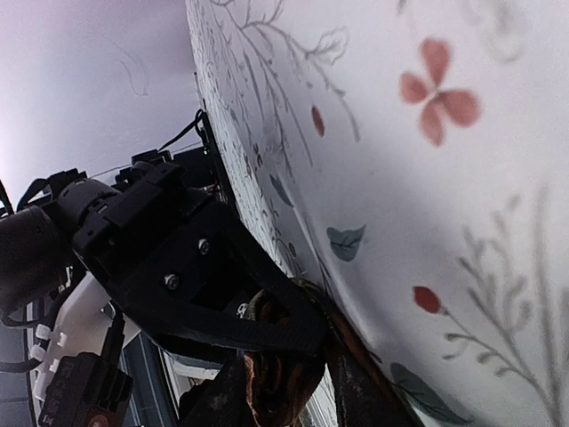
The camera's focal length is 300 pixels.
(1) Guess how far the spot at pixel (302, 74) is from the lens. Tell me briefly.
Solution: Maybe 7.5 cm.
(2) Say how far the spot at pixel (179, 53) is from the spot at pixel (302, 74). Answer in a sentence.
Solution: I'd say 53.0 cm.
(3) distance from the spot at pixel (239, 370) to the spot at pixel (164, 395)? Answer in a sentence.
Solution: It comes to 473.6 cm.
